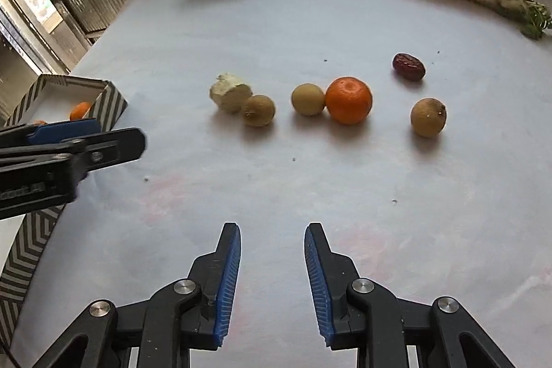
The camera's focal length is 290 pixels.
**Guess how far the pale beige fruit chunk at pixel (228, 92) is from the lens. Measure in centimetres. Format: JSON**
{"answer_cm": 20.6}

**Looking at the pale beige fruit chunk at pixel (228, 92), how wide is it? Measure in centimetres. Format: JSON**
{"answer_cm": 2.8}

